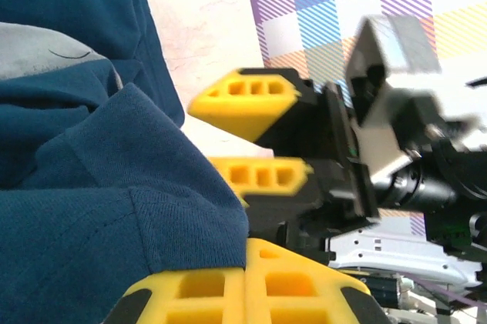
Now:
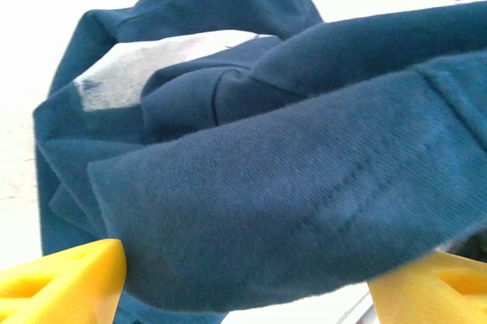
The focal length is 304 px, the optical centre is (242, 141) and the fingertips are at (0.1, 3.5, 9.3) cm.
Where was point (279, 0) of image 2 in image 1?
[119, 12]
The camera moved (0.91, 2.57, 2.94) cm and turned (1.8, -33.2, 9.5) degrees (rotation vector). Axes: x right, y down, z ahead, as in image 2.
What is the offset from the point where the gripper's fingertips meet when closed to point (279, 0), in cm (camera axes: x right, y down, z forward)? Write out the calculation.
Same point in image 1: (119, 12)
Lens distortion: small
Corrected for the turn = (119, 12) rotated by (-1.8, 33.2, -9.5) degrees = (284, 38)
Shift in y = 38 - 0 = 38 px
Pixels from centre = 38 - 141 = -103 px
Depth = (focal length · move down - pixels from centre · move ahead) / shift = (304 · 2.57 - (-103) · 2.94) / 38 = (781.28 - (-302.82)) / 38 = 1084.1 / 38 = 28.5 cm
Right of the camera = (x - centre x) · depth / focal length = (279 - 242) · 28.5 / 304 = 3.5 cm
Down from the camera = (y - centre y) · depth / focal length = (0 - 141) · 28.5 / 304 = -13.2 cm
From the fingertips = (right, down, depth) - fingertips = (3.5, -13.2, 28.5) - (0.1, 3.5, 9.3) = (3.4, -16.7, 19.2) cm
If I closed now, would that point be between the fingertips? no
